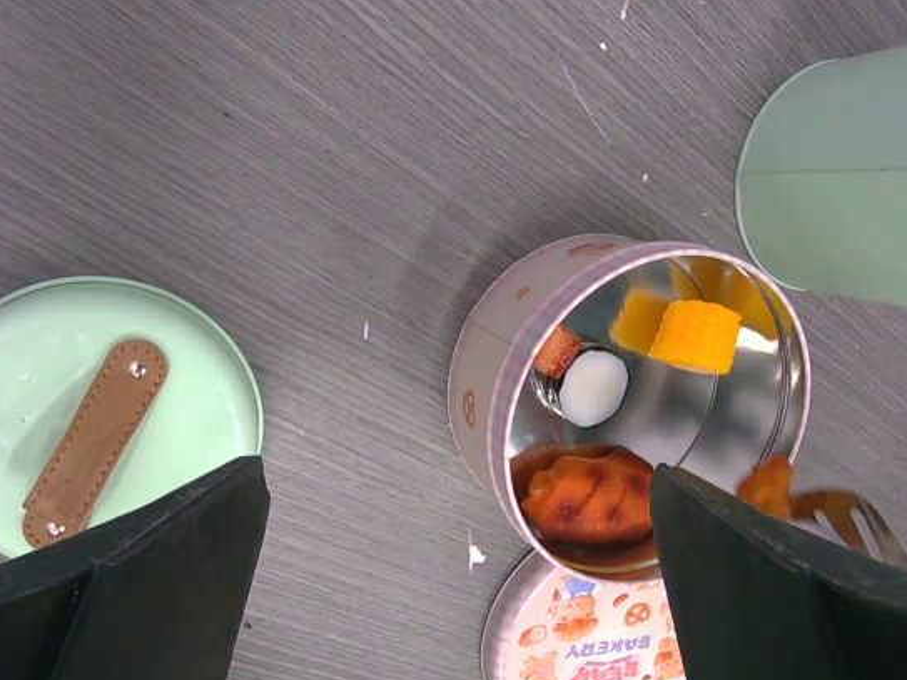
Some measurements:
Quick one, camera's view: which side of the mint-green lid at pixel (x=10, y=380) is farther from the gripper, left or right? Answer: left
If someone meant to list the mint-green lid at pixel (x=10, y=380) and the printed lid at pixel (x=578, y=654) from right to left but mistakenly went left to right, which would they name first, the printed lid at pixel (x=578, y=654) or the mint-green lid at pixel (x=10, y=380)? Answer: the mint-green lid
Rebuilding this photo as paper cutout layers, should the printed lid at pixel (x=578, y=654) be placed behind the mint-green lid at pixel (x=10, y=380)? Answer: yes
